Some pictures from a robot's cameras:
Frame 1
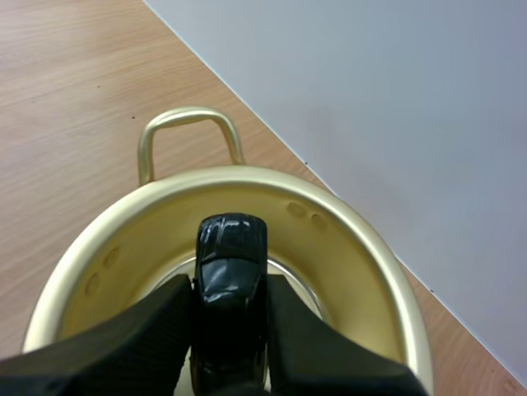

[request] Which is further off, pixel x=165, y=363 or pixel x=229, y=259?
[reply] Pixel x=229, y=259.
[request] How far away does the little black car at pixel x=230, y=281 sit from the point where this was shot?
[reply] 105 mm.
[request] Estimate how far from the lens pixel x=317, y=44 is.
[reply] 252 mm.
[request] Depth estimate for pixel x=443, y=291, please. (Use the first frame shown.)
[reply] 225 mm.
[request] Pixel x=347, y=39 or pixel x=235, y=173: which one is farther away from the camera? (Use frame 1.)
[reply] Pixel x=347, y=39.
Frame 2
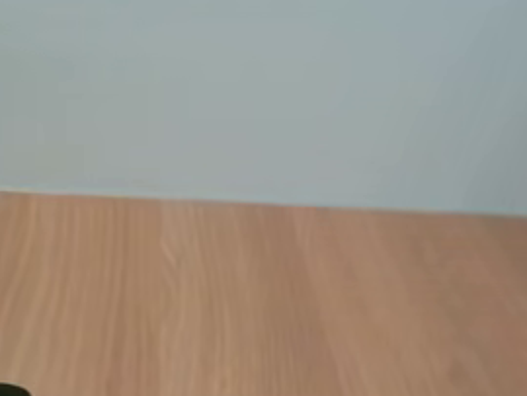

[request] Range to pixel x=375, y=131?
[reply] 482 mm.
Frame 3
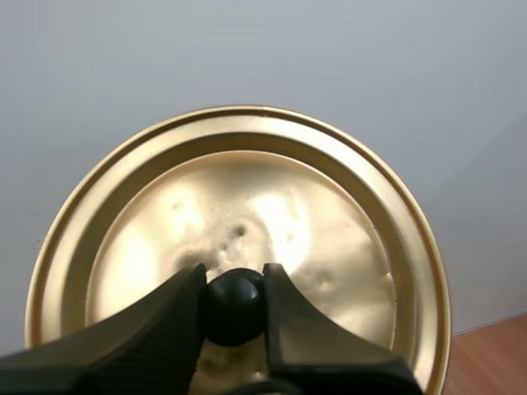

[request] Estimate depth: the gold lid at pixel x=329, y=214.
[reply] 149 mm.
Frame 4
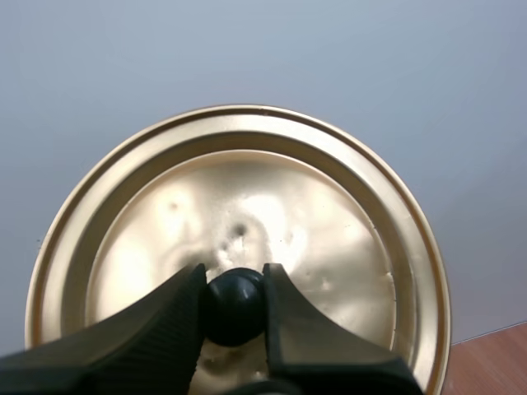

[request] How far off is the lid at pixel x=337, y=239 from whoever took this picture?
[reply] 147 mm.
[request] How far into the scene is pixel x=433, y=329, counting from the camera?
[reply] 128 mm.
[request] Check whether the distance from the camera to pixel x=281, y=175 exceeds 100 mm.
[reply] Yes.
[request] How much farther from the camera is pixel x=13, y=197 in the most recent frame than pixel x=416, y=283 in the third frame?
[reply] 190 mm.
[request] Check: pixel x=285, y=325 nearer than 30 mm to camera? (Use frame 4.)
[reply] No.
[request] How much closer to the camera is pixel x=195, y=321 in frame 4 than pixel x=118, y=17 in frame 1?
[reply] 219 mm.
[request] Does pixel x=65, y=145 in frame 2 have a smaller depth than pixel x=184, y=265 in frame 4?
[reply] No.
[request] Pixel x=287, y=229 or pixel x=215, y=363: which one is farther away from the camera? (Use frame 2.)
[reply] Pixel x=287, y=229.
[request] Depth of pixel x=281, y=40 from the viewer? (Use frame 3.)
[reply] 316 mm.
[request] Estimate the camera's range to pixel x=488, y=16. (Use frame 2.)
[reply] 459 mm.
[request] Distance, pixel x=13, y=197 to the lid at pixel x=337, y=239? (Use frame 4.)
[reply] 341 mm.
